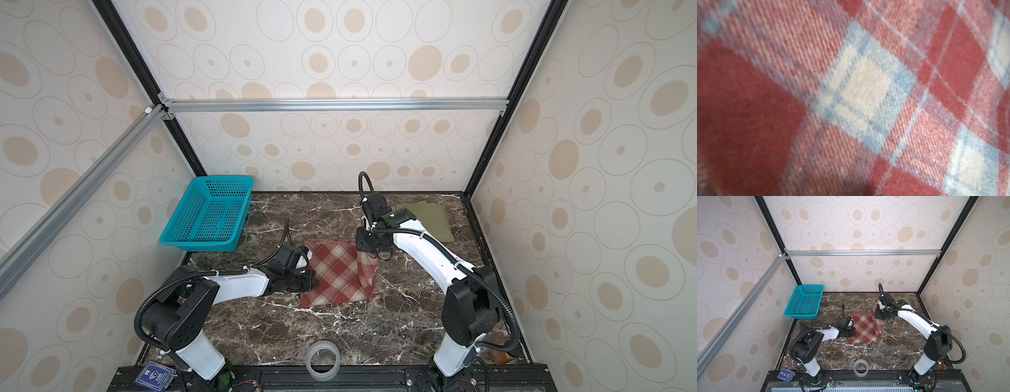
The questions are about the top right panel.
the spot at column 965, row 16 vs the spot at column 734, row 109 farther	The spot at column 965, row 16.
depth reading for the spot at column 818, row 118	8 cm.
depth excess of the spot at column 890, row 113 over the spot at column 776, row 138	2 cm.
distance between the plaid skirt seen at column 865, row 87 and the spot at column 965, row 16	9 cm.
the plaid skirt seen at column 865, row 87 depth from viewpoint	9 cm.
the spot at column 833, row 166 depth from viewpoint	8 cm.
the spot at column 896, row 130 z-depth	10 cm.
